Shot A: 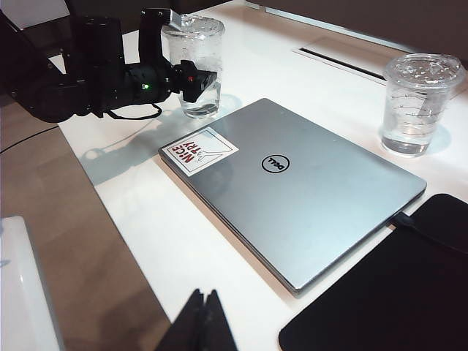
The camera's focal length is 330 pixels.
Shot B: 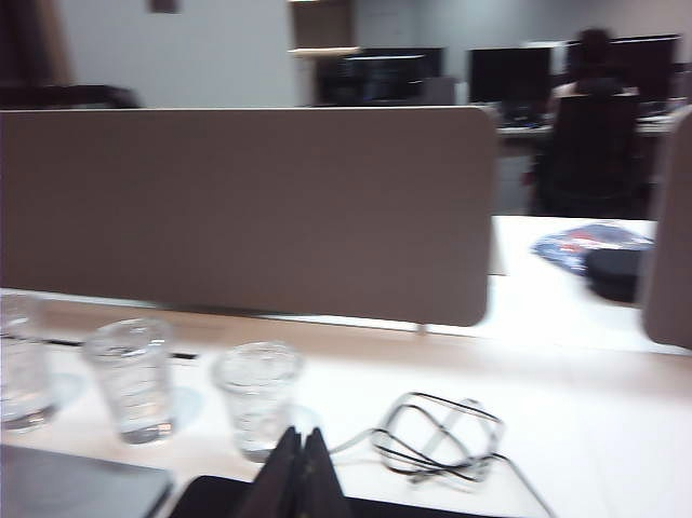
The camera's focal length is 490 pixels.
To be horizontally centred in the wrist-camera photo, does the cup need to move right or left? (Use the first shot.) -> Left
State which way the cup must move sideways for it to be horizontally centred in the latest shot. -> Right
